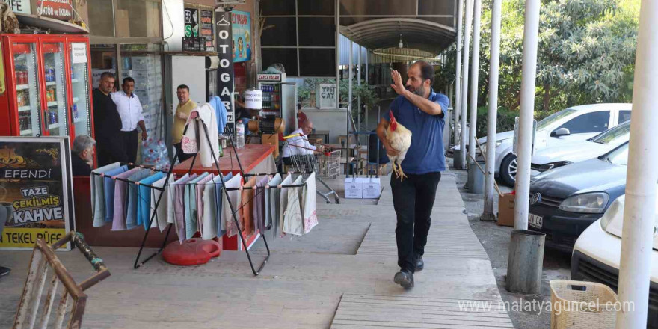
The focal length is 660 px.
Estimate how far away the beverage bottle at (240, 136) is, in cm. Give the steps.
Opposite edges: (240, 120), (240, 148)
True size ≈ 37.8 cm
Size in pixels = 148 - 120 = 28 px
Distance = focal length · true size / size in pixels = 660 · 37.8 / 28 = 891.0 cm
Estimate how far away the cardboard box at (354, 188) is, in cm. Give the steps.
Opposite edges: (353, 177), (353, 198)
True size ≈ 33.5 cm
Size in pixels = 198 - 177 = 21 px
Distance = focal length · true size / size in pixels = 660 · 33.5 / 21 = 1052.9 cm
